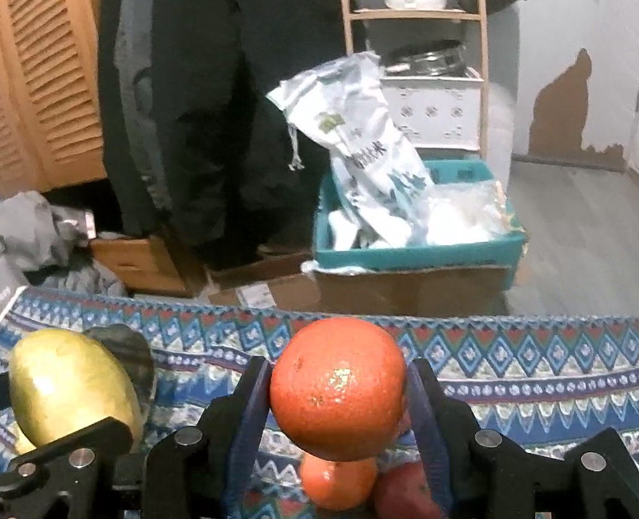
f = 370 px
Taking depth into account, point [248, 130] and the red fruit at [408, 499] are sixty-five centimetres apart.
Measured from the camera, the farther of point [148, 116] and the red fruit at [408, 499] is point [148, 116].
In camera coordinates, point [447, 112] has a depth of seventy centimetres.
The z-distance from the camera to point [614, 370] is thirty-one centimetres.
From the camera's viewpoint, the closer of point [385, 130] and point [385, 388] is point [385, 388].
